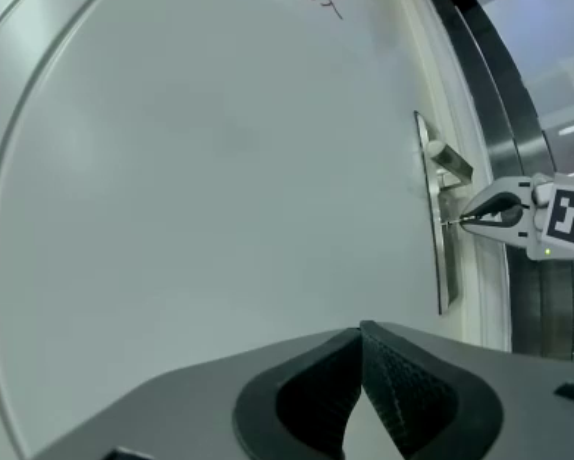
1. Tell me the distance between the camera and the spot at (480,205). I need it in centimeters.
That's 22 cm.
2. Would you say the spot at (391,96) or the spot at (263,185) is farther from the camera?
The spot at (391,96), it's more distant.
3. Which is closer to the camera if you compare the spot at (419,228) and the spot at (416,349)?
The nearer one is the spot at (416,349).
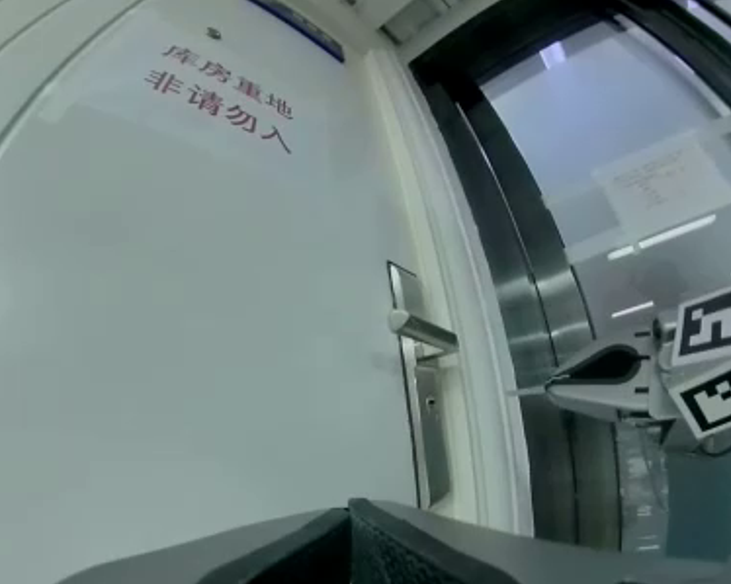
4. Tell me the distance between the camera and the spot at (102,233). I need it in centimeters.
That's 16 cm.
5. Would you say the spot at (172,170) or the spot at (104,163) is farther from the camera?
The spot at (172,170), it's more distant.
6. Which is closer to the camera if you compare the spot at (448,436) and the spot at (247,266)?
The nearer one is the spot at (247,266).
